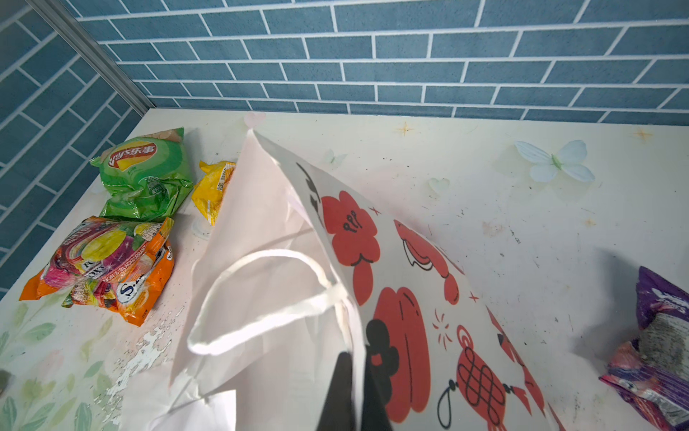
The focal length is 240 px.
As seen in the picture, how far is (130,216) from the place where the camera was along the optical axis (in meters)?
0.395

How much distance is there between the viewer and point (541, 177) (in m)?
0.382

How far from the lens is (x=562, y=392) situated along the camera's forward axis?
26.4 cm

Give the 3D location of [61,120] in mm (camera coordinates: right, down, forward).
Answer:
(-601, -206, 507)

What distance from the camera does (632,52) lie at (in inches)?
13.57

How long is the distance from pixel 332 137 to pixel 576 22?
383 mm

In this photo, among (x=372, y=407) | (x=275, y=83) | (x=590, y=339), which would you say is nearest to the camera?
(x=372, y=407)

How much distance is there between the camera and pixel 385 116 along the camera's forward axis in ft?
1.587

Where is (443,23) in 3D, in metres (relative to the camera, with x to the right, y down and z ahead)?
(0.138, -0.281, 0.360)

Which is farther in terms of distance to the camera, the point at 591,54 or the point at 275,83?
the point at 275,83

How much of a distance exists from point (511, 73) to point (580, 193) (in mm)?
207

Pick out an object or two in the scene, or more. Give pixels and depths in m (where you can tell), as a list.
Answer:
- white cord handle [261,298]
- tall white paper carrier bag [406,268]
- green crinkly chip packet [145,179]: 0.392 m

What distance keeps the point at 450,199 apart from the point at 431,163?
0.073m

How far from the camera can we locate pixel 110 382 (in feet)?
1.095

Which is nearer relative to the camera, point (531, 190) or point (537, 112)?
point (531, 190)

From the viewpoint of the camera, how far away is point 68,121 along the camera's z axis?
51.6 cm

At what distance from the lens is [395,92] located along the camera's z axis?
18.29 inches

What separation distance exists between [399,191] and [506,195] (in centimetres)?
16.3
